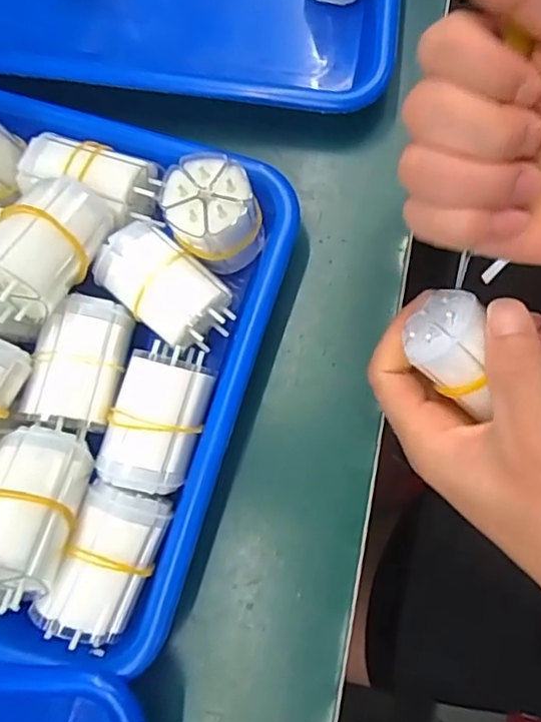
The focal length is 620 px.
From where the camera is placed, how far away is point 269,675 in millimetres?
299

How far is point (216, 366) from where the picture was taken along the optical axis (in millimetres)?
309

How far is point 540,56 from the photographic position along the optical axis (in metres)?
0.200

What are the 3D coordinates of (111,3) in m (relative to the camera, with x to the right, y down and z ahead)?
(-0.086, -0.209, 0.360)

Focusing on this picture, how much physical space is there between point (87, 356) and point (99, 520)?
0.229 feet

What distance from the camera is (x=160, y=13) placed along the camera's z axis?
355 millimetres

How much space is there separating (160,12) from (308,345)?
21.3cm

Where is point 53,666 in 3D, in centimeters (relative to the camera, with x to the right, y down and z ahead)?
(-8.4, 12.4, 28.8)

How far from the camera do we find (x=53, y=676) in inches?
11.25

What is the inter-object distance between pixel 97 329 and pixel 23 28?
19.7cm

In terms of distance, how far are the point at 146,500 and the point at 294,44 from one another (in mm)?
257

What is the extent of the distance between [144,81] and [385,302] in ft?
0.547

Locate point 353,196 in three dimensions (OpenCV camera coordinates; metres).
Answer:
(0.048, -0.091, 0.322)

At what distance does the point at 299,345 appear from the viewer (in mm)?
322

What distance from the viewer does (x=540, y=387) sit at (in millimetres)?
225

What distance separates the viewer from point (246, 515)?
31.3 centimetres

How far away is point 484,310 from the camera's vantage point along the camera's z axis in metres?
0.242

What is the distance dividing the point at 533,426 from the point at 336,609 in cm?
13.6
